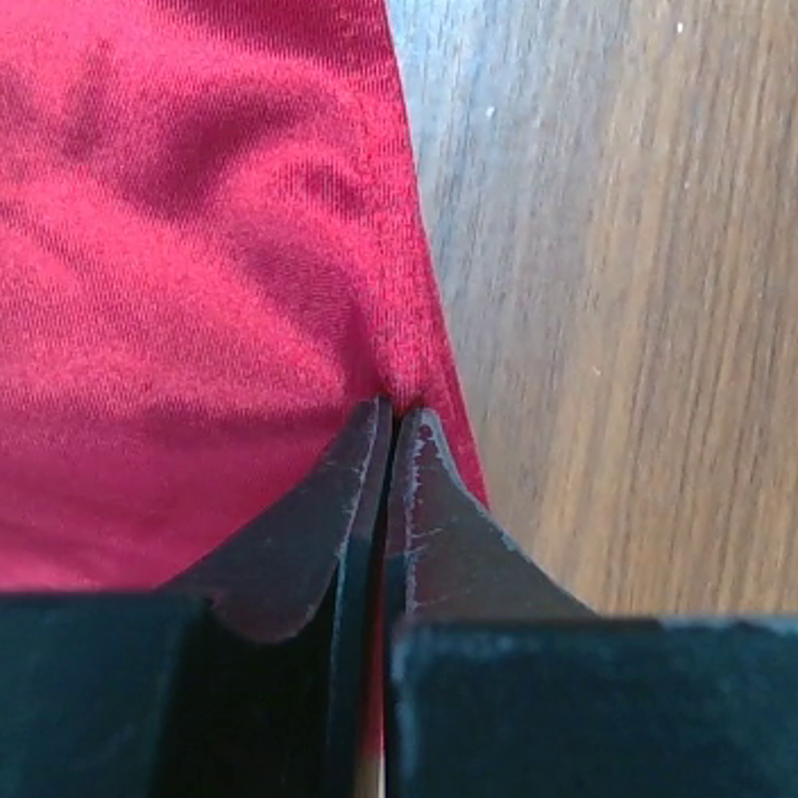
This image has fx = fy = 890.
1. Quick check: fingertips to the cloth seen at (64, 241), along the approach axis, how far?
Still 0.025 metres.
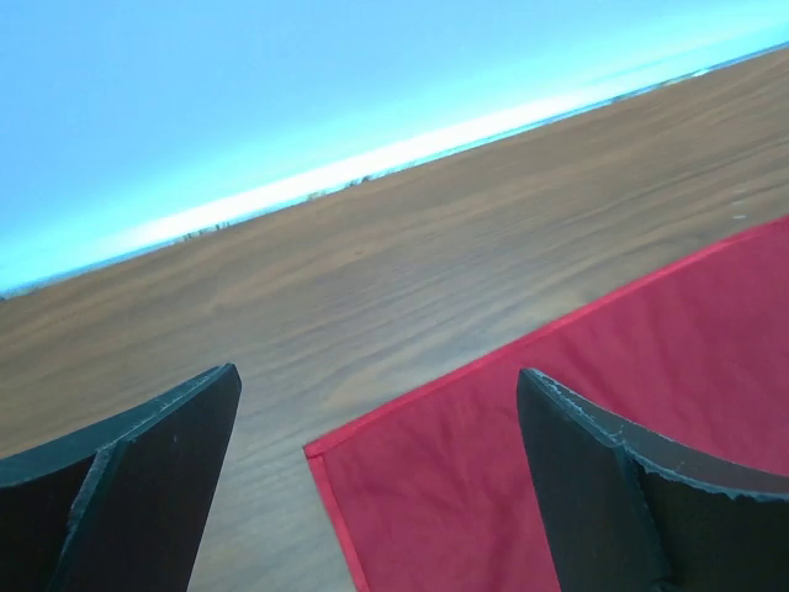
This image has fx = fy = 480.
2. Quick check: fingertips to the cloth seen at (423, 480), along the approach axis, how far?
Still 0.049 metres.
